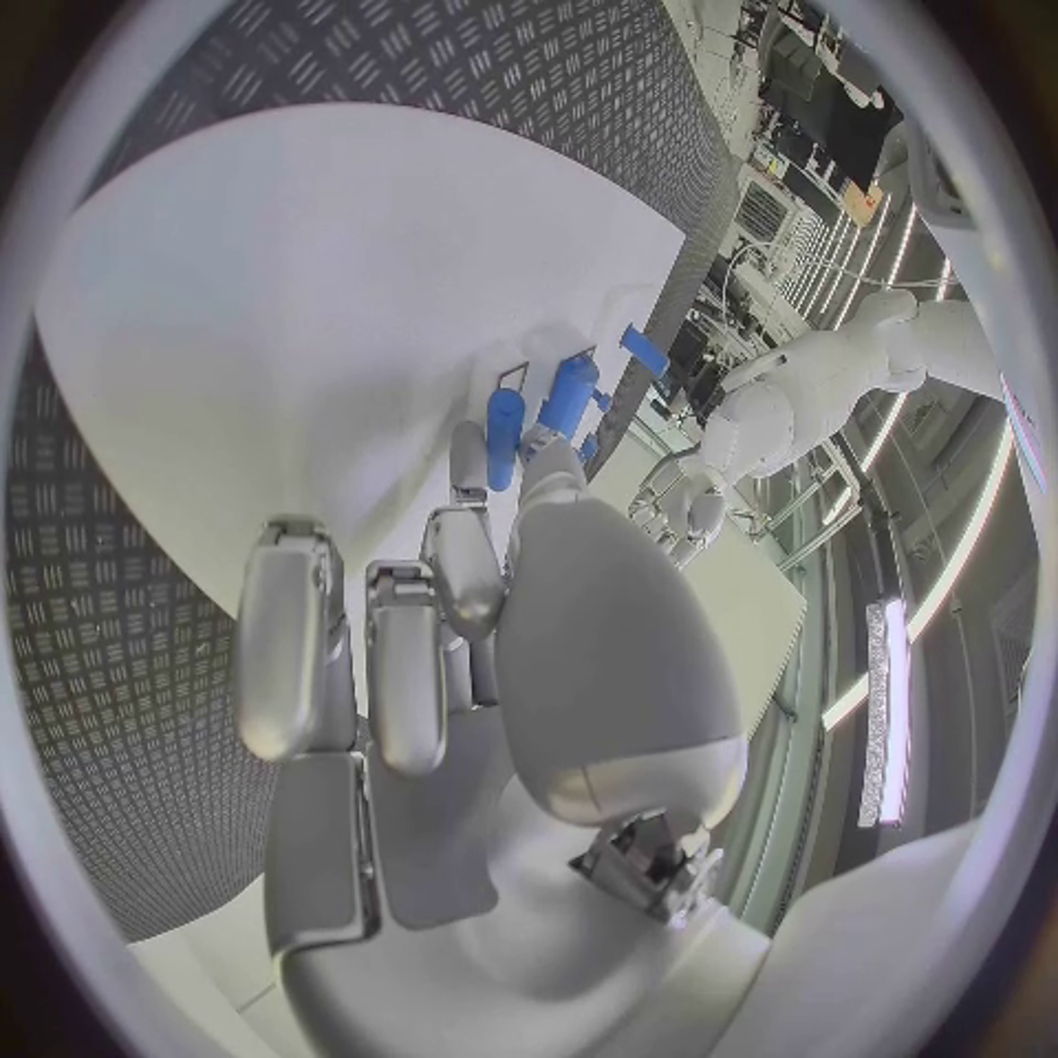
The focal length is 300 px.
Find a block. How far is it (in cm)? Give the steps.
Location: (574, 391)
Edge pixels: (552, 386), (589, 401)
Apparent span = sqrt((589 - 552)^2 + (401 - 386)^2) = 40 px
Actual span: about 1.9 cm
Distance from the camera = focal length * actual span / apparent span = 300 * 1.9 / 40 = 14.2 cm
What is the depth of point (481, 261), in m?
0.081
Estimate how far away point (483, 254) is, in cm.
8.0
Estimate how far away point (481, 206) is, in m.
0.067
